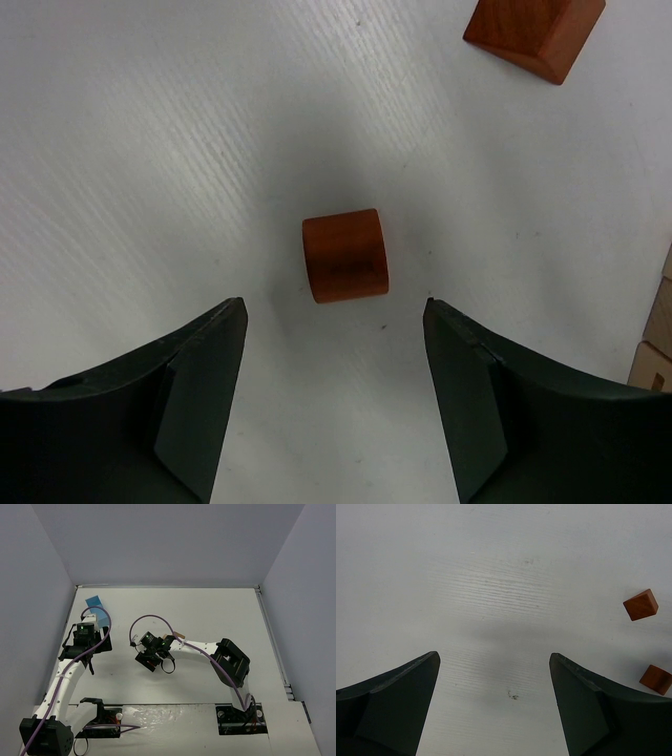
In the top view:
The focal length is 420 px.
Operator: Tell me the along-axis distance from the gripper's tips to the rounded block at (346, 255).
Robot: 1.7 cm.
